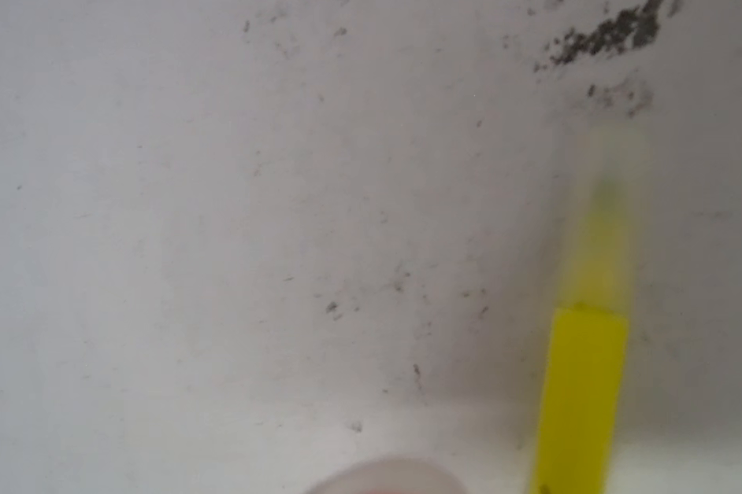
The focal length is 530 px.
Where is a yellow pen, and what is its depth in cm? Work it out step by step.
Position in the image: (588, 335)
Endpoints: (537, 441), (610, 451)
Size in the image = √((610 − 537)² + (451 − 441)²) = 74 px
Physical size ≈ 1.5 cm
Distance = focal length × physical size ÷ size in the image = 530 × 1.5 ÷ 74 = 10.7 cm
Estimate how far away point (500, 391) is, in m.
0.13
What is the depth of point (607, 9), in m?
0.12
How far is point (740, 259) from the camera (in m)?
0.11
